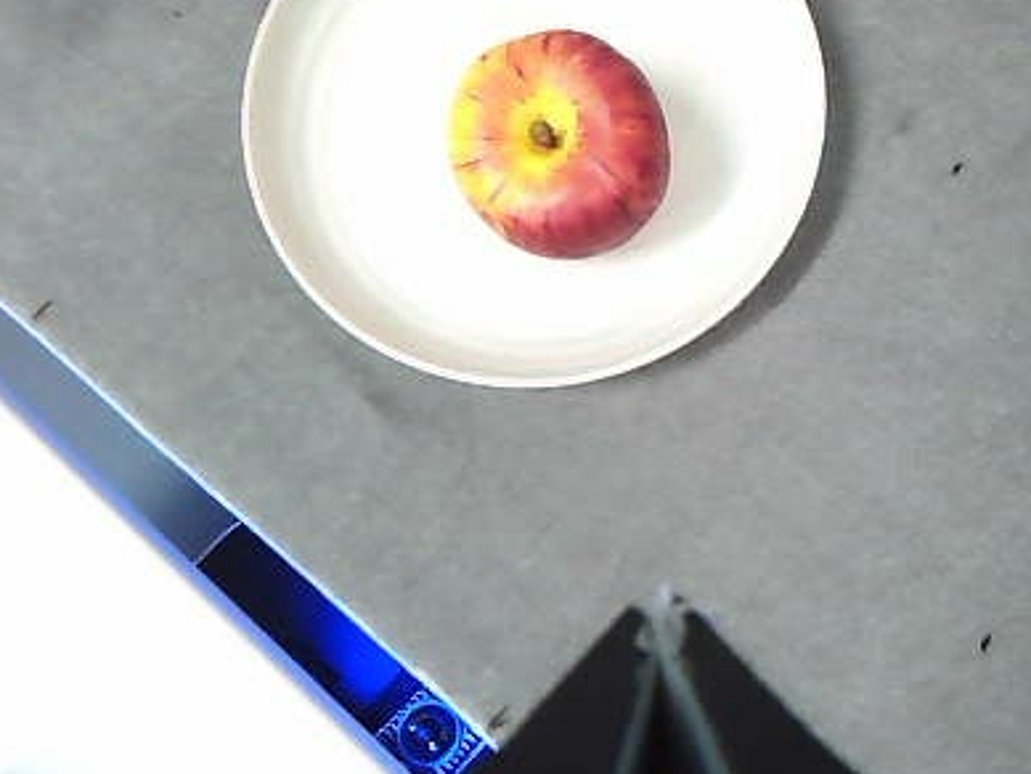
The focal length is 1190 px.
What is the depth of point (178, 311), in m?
0.423
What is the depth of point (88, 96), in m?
0.441
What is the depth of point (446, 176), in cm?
42.5
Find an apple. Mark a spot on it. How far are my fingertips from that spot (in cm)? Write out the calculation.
Where the fingertips would meet: pixel (672, 632), depth: about 13.4 cm
Apple: pixel (560, 139), depth: about 37.0 cm
Ahead = object depth - fingertip depth = 37.0 - 13.4 = 23.6 cm
Right of the fingertips: about -3.5 cm
Down from the fingertips: about -10.7 cm
Distance = sqrt(ahead^2 + right^2 + down^2) = sqrt(23.6^2 + (-3.5)^2 + (-10.7)^2) = 26.1 cm
